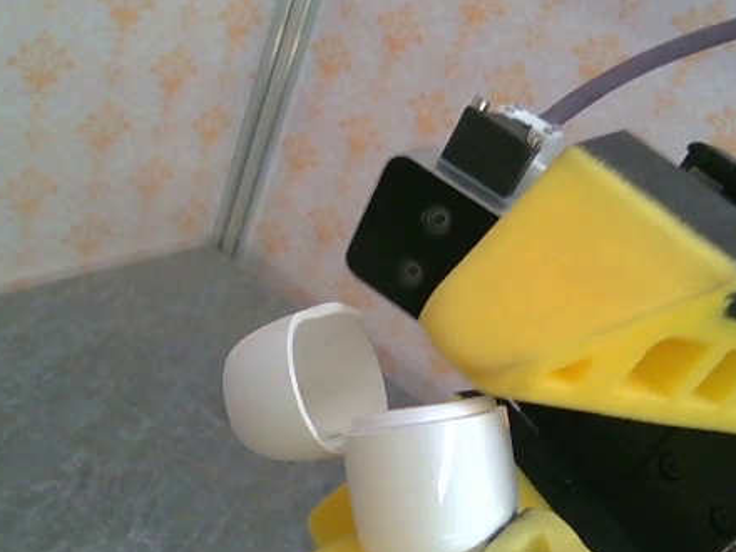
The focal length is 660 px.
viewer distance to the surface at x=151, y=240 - 82.2 cm
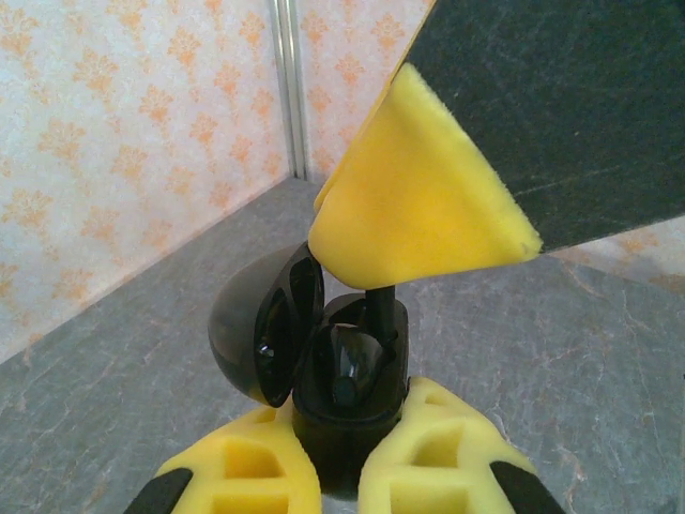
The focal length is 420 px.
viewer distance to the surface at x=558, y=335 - 52.5 cm
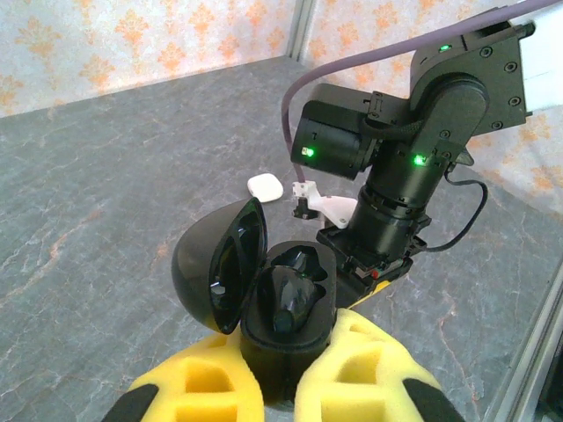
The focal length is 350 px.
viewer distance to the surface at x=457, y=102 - 20.8 cm
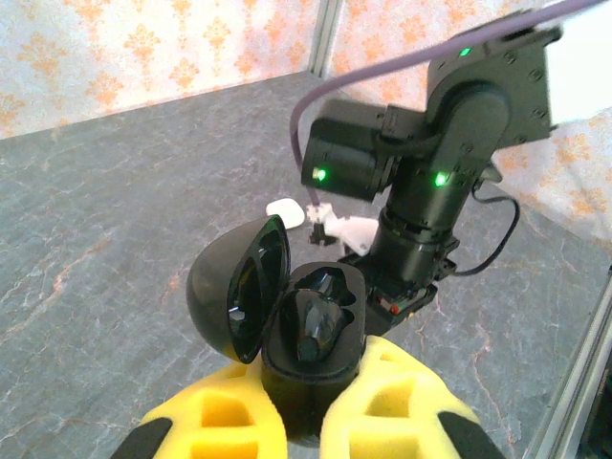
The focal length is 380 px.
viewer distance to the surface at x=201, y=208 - 49.5 cm
